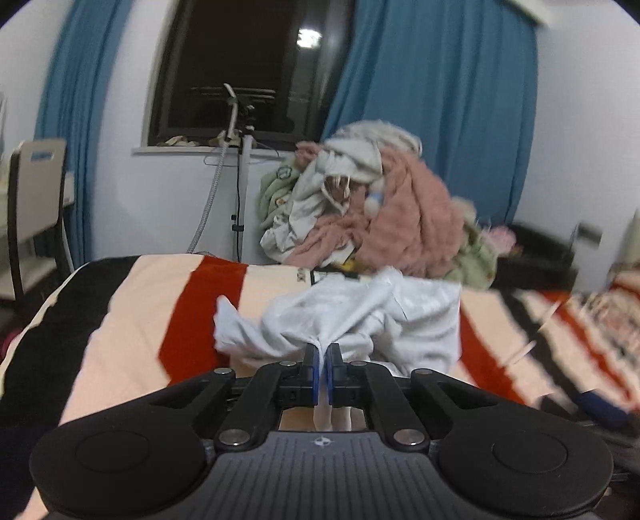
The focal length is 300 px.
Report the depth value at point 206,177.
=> Roughly 1.313 metres
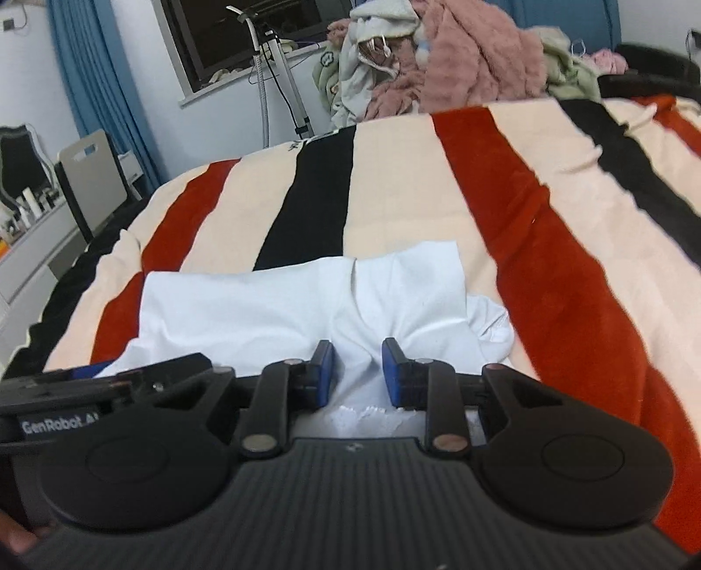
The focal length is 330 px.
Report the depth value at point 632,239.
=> Roughly 0.199 metres
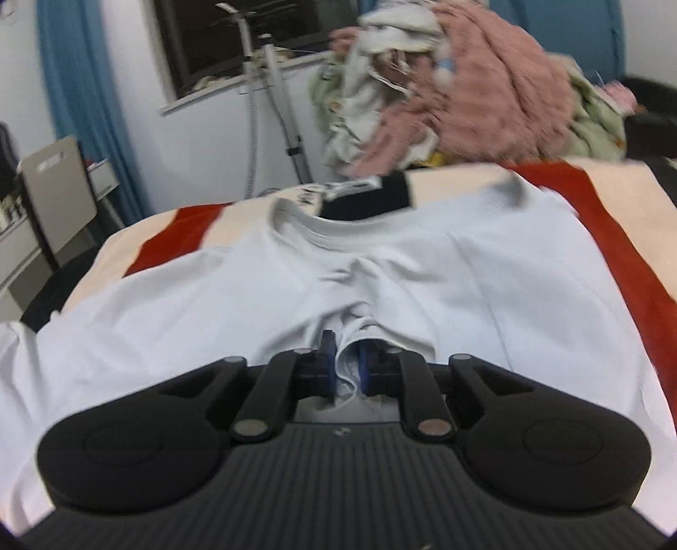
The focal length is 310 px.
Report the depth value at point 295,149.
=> Roughly 1.044 metres
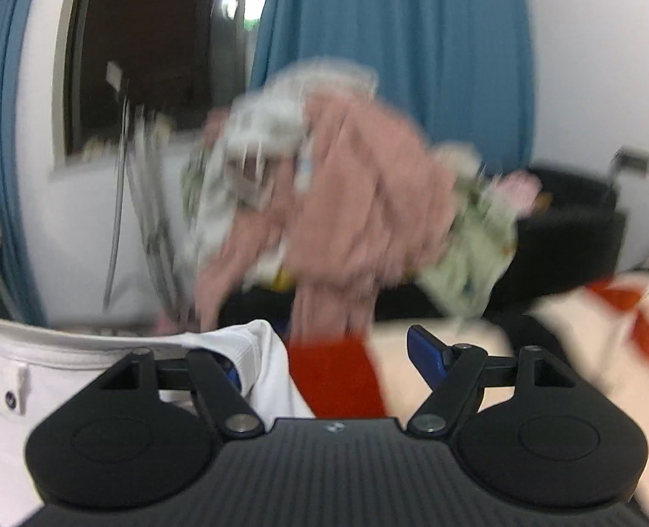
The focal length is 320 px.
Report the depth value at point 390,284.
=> Roughly 0.815 metres
